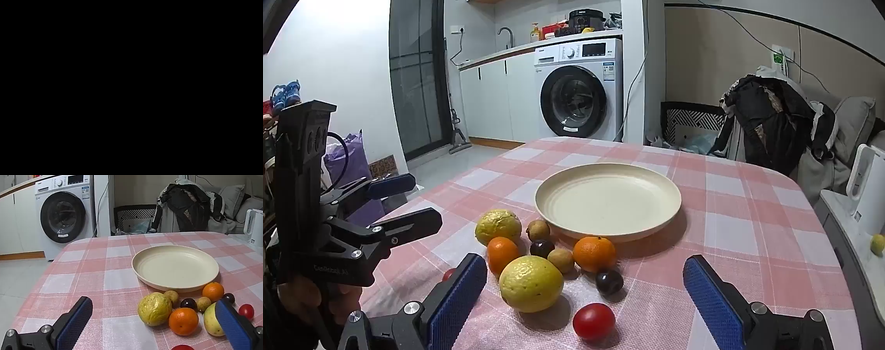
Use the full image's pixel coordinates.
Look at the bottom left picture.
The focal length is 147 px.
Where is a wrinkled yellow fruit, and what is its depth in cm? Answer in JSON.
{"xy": [154, 308], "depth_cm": 17.9}
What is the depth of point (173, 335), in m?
0.181
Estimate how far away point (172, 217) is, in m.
1.093
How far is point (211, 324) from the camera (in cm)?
16.1
